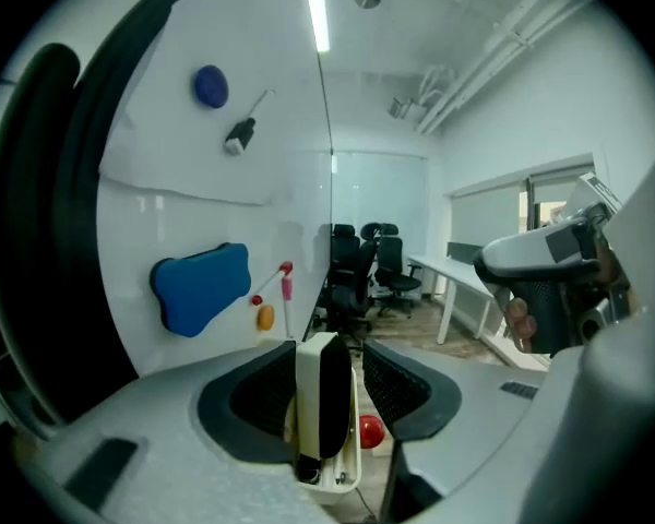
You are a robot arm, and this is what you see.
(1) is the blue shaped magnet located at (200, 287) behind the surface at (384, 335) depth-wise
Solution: No.
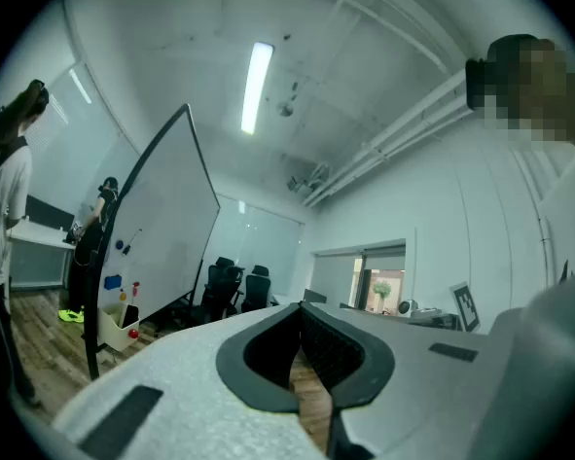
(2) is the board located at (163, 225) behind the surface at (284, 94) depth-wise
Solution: No.
